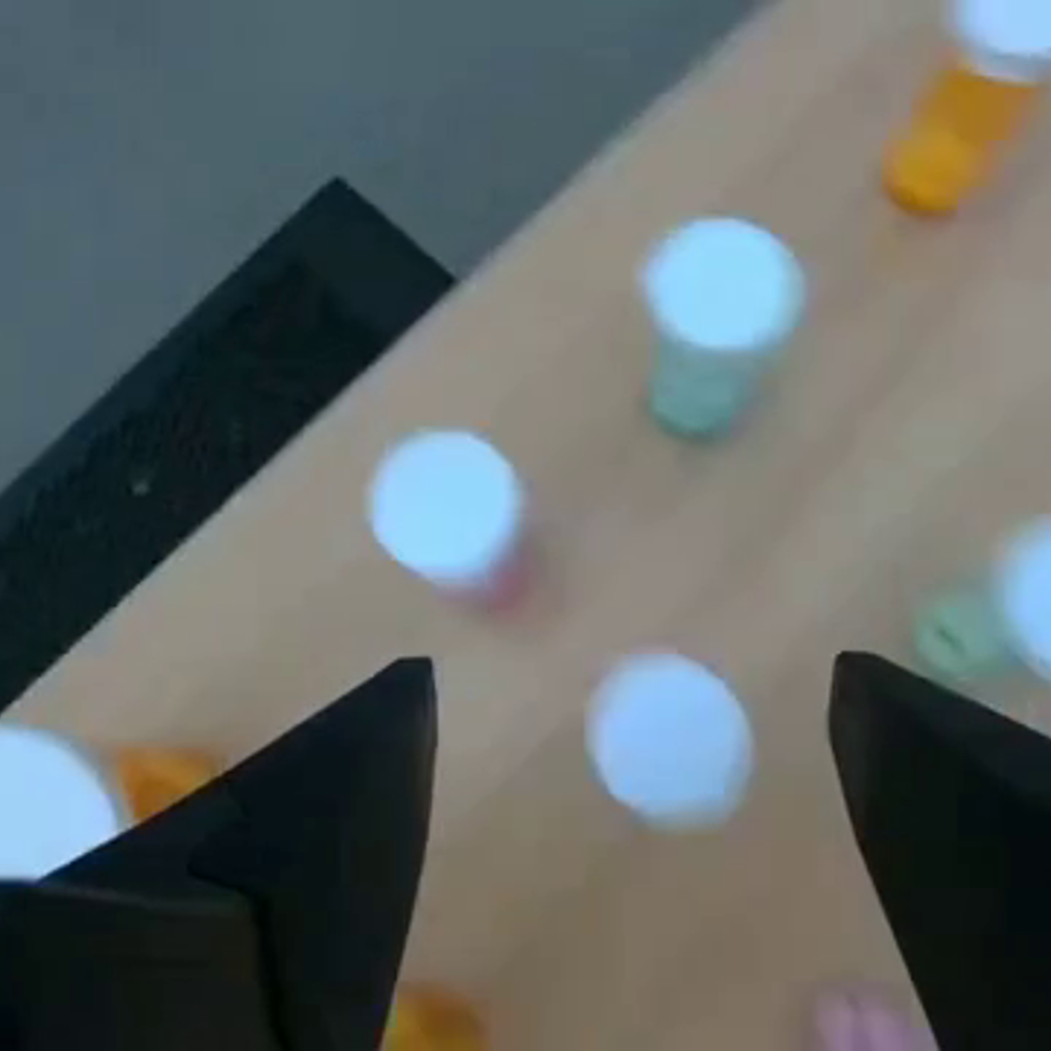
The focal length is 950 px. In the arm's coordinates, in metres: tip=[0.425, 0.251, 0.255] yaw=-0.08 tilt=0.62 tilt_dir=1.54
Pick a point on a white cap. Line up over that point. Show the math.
White cap: at (670, 728)
Spot straight below the gripper: (619, 727)
Offset right in the picture ≈ 0.008 m
Offset up in the picture ≈ 0.000 m
Picture right, in the arm's axes = (cos(yaw), sin(yaw)) = (cos(-0.08), sin(-0.08)) = (0.997, -0.080)
Picture up, in the arm's axes = (-sin(yaw), cos(yaw)) = (0.080, 0.997)
Move = offset right × picture right + offset up × picture up = 0.008 × (0.997, -0.080) + 0.000 × (0.080, 0.997) = (0.008, -0.001) m
Target = tip + move = (0.425, 0.251) + (0.008, -0.001) = (0.433, 0.250) m
Length of the move = √(0.008² + (-0.001)²) = 0.008 m
Lined up already (within 0.02 m)? 0.008 < 0.02, so yes
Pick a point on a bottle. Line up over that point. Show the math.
Bottle: at (941, 164)
Spot straight below the gripper: (619, 727)
Offset right in the picture ≈ 0.080 m
Offset up in the picture ≈ 0.135 m
Picture right, in the arm's axes = (cos(yaw), sin(yaw)) = (cos(-0.08), sin(-0.08)) = (0.997, -0.080)
Picture up, in the arm's axes = (-sin(yaw), cos(yaw)) = (0.080, 0.997)
Move = offset right × picture right + offset up × picture up = 0.080 × (0.997, -0.080) + 0.135 × (0.080, 0.997) = (0.091, 0.128) m
Target = tip + move = (0.425, 0.251) + (0.091, 0.128) = (0.516, 0.379) m
Length of the move = √(0.091² + 0.128²) = 0.157 m
Lined up already (within 0.02 m)? 0.157 ≥ 0.02, so no
